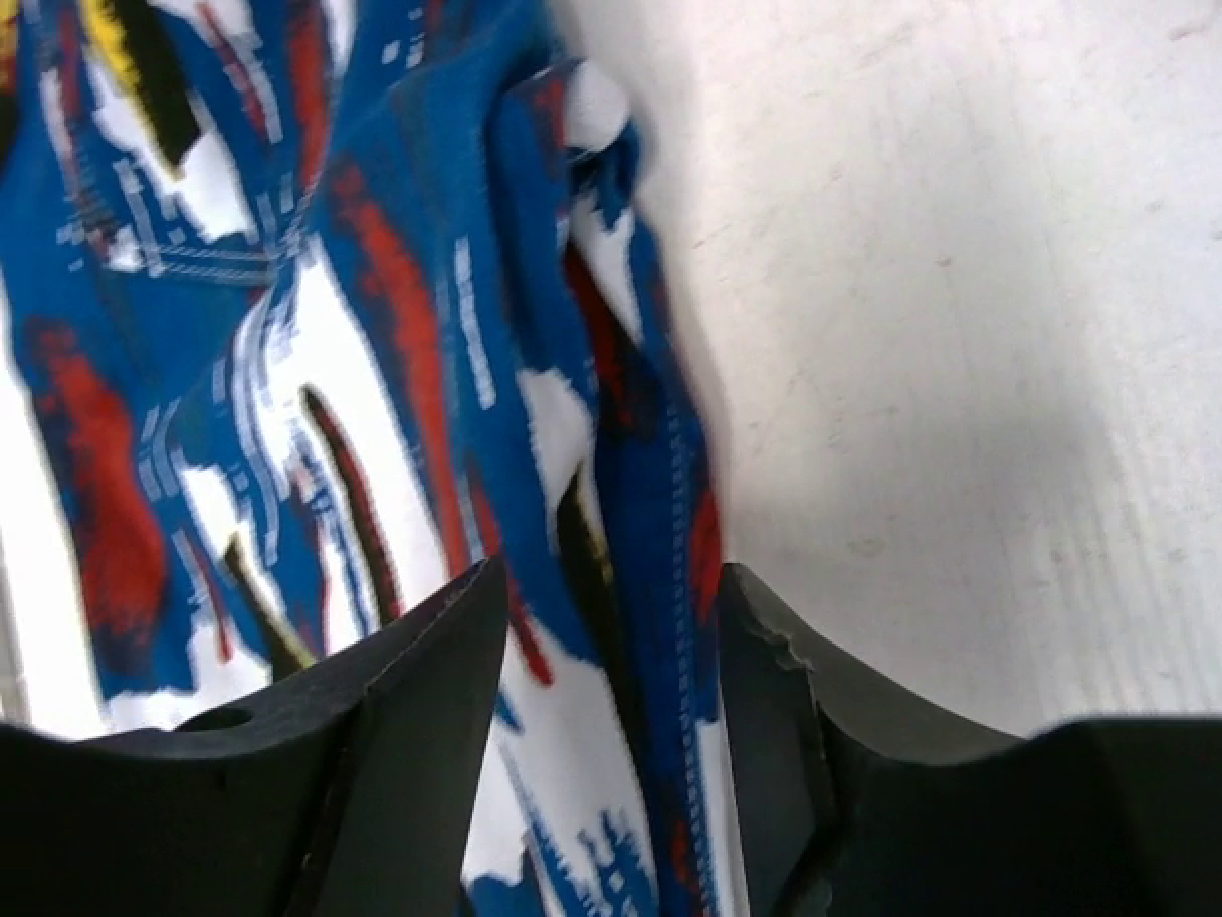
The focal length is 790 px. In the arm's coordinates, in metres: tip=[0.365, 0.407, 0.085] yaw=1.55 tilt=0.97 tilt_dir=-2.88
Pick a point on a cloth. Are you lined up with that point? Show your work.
Cloth: pixel (332, 266)
Where the gripper would land if lowered vertically: (702, 564)
Error right in the picture ≈ -0.085 m
Error up in the picture ≈ 0.074 m
Picture right, in the arm's axes = (cos(yaw), sin(yaw)) = (cos(1.55), sin(1.55)) = (0.021, 1.000)
Picture up, in the arm's axes = (-sin(yaw), cos(yaw)) = (-1.000, 0.021)
Move = error right * picture right + error up * picture up = -0.085 * (0.021, 1.000) + 0.074 * (-1.000, 0.021) = (-0.076, -0.083) m
Target = tip + move = (0.365, 0.407) + (-0.076, -0.083) = (0.289, 0.324) m
Distance to move = sqrt((-0.076)^2 + (-0.083)^2) = 0.113 m
Lined up (within 0.02 m)? 0.113 >= 0.02, so no
